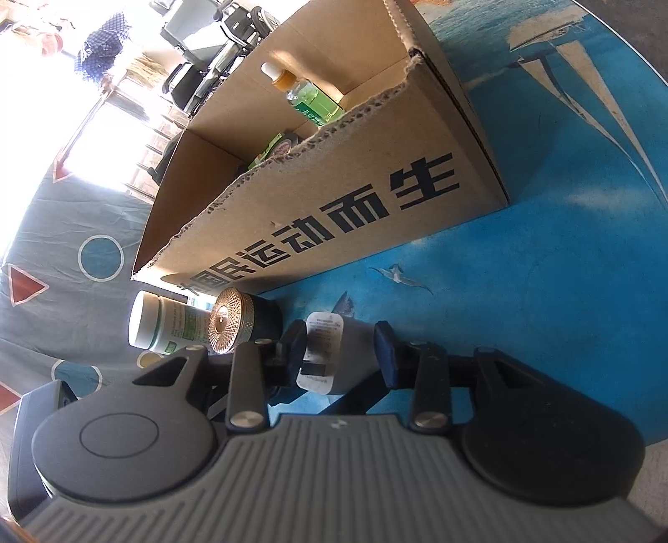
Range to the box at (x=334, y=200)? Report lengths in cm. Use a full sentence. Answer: The distance from the camera to the box at (x=334, y=200) is 15.6cm.
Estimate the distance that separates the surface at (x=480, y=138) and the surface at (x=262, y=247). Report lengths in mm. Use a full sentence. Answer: distance from the surface at (x=480, y=138) to the surface at (x=262, y=247) is roughly 149mm
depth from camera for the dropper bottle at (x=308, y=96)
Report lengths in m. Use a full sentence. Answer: The dropper bottle at (x=308, y=96) appears at a camera distance of 0.281m.
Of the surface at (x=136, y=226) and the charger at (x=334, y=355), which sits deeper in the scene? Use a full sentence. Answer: In terms of distance to the camera, between the surface at (x=136, y=226) and the charger at (x=334, y=355) the larger belongs to the surface at (x=136, y=226).
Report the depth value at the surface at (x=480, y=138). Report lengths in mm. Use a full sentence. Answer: From where the picture was taken, the surface at (x=480, y=138) is about 122mm away.
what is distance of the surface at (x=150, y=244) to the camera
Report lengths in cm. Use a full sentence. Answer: From the viewpoint of this photo, the surface at (x=150, y=244) is 29.2cm away.
